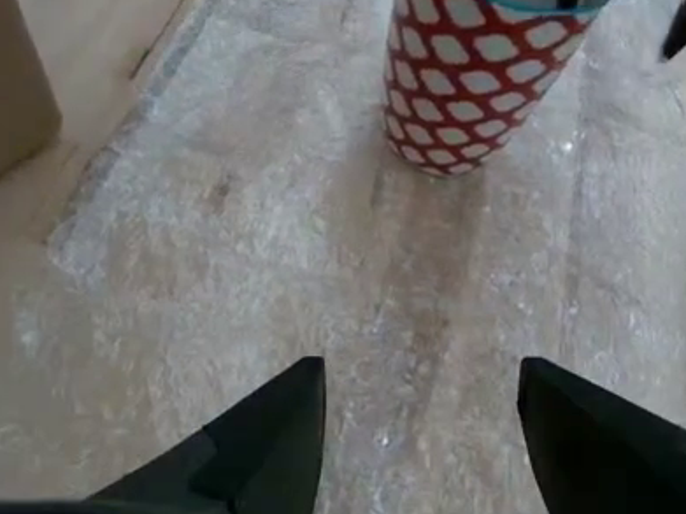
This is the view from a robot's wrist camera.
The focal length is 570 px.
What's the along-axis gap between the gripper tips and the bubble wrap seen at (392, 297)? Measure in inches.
About 5.3 in
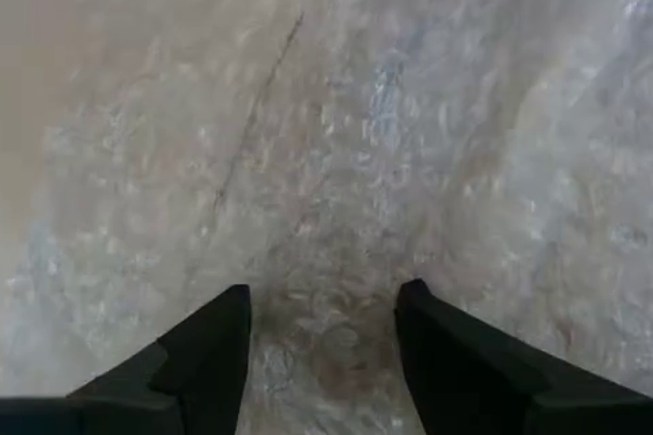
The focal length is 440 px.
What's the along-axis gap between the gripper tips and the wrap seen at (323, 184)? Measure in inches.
About 0.5 in
